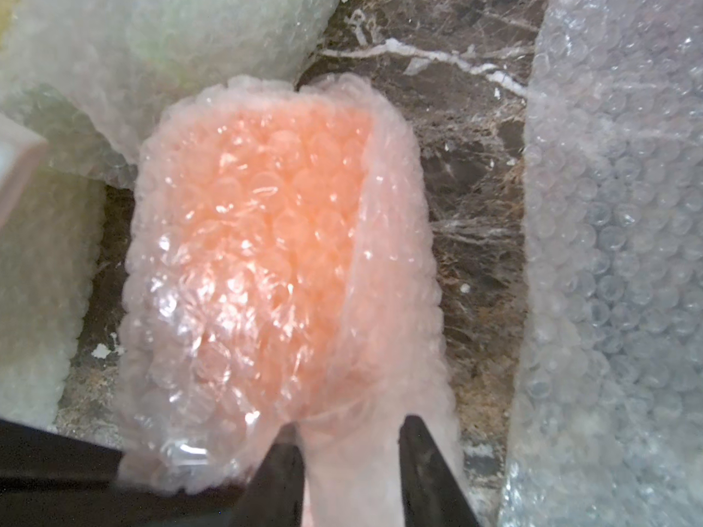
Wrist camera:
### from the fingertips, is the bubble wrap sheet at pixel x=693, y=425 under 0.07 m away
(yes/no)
No.

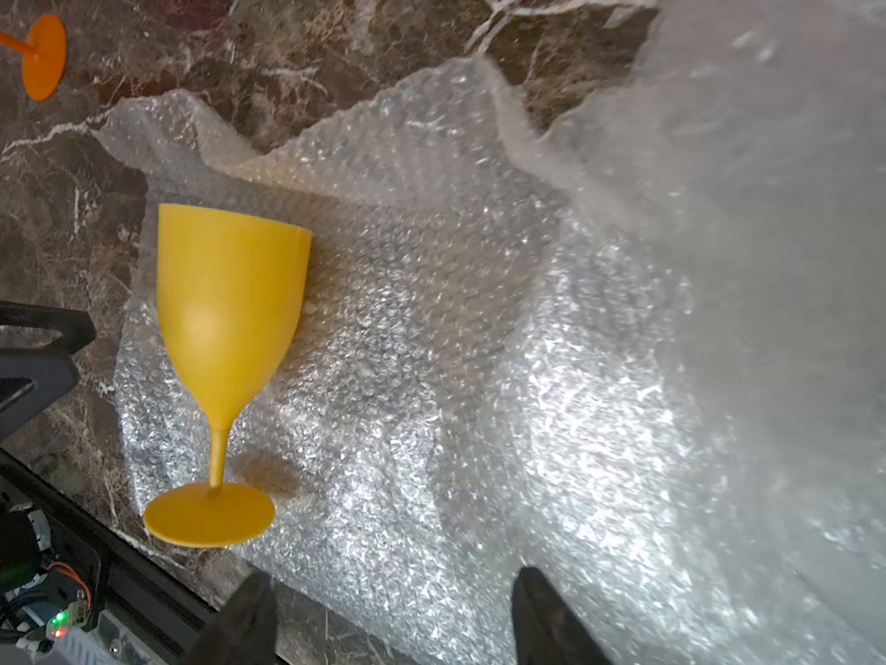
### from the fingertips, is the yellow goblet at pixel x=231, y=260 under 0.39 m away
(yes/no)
Yes.

